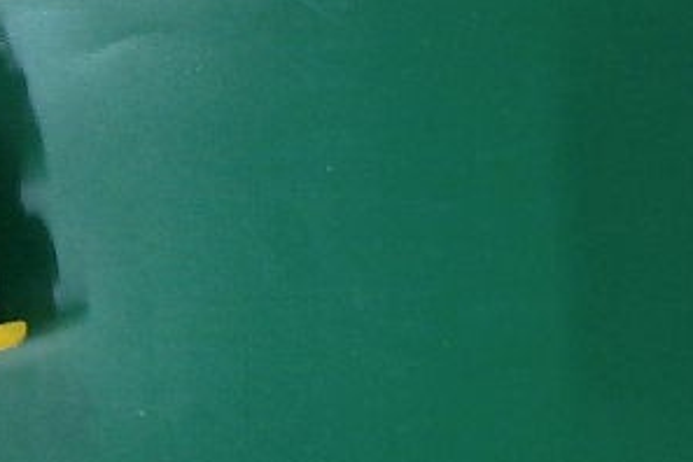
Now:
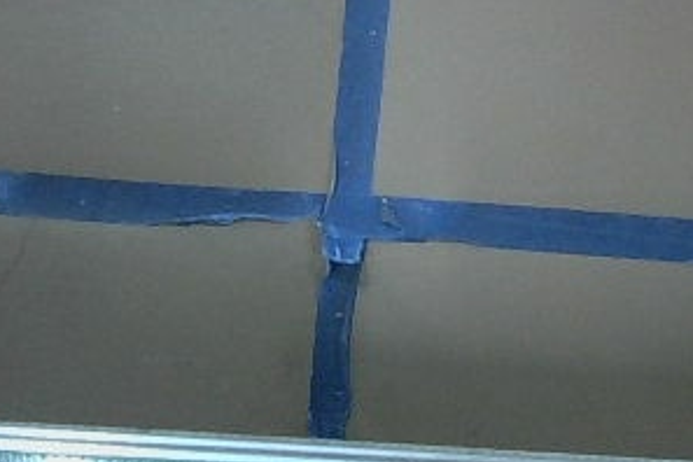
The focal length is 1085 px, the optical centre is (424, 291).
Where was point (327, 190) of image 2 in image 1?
out of view
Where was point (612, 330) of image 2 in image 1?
out of view
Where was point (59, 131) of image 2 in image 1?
out of view
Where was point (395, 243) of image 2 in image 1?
out of view
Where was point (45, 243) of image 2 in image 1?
out of view
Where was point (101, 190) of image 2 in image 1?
out of view
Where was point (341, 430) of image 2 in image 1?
hidden
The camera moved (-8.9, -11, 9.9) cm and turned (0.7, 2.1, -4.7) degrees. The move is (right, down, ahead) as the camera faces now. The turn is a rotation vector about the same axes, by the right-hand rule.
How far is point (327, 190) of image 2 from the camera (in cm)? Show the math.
Same point in image 1: out of view, so can't triangulate
Estimated depth ≈ 24.7 cm
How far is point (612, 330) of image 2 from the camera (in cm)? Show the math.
Same point in image 1: out of view, so can't triangulate
Estimated depth ≈ 24.7 cm
